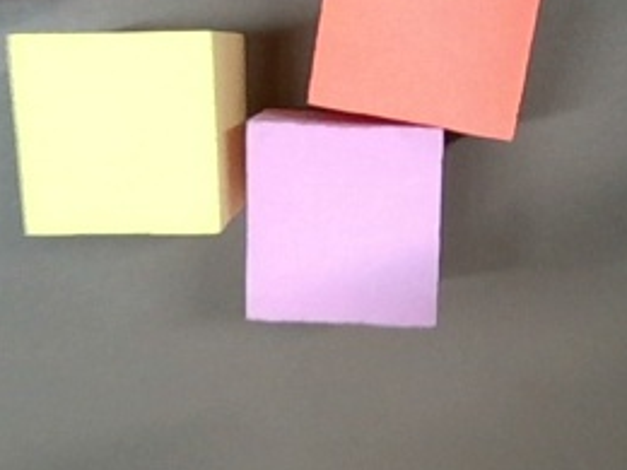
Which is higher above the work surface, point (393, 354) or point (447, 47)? Point (447, 47).
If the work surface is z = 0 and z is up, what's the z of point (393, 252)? 5.9cm.
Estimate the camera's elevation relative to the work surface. 34.2cm.
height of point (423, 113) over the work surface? 5.8cm.
